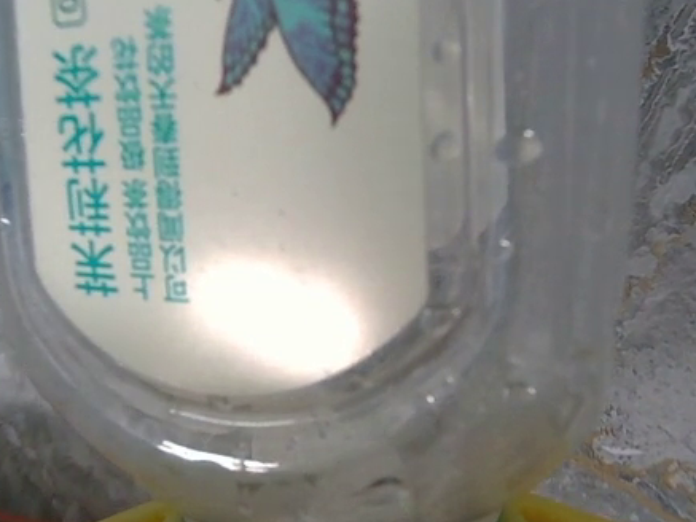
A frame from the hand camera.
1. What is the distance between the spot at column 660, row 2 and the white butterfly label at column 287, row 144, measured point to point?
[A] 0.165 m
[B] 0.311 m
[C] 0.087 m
[A] 0.165 m
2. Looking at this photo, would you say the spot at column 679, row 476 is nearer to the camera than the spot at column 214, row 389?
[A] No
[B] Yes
[A] No
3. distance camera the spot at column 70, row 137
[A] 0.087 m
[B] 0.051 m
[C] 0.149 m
[B] 0.051 m
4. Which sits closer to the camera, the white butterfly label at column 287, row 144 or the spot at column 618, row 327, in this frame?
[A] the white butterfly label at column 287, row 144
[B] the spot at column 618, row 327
[A] the white butterfly label at column 287, row 144
